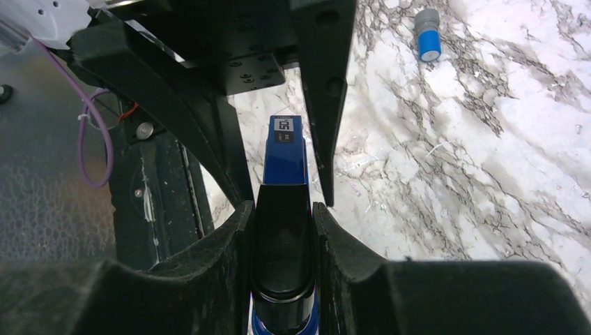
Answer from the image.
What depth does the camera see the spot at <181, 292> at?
Somewhere near 47 mm.
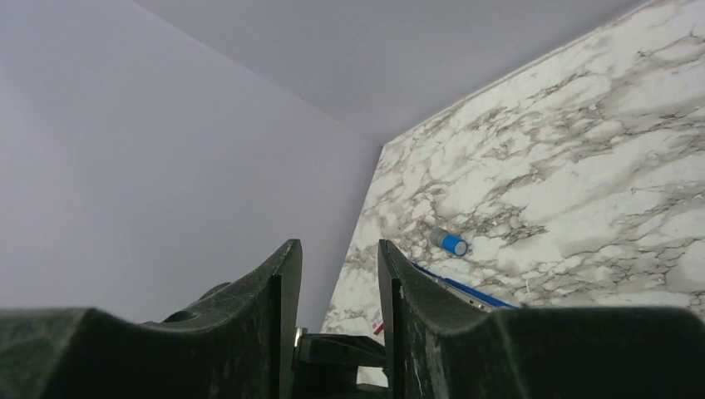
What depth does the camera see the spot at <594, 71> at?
Somewhere near 513 mm.
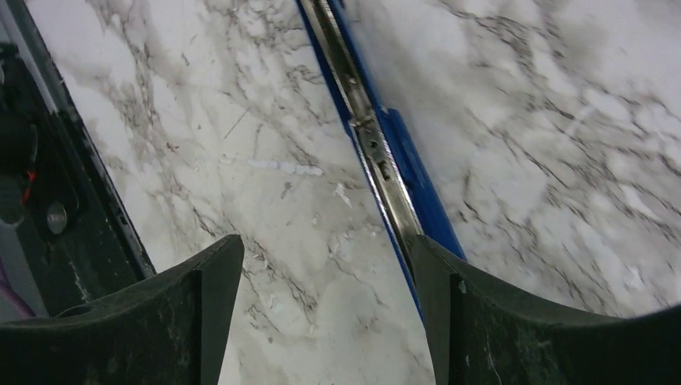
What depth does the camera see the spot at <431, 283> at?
Somewhere near 115 mm.
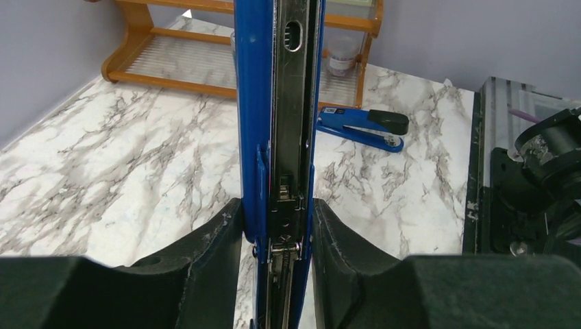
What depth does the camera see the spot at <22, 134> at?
Somewhere near 496 mm.
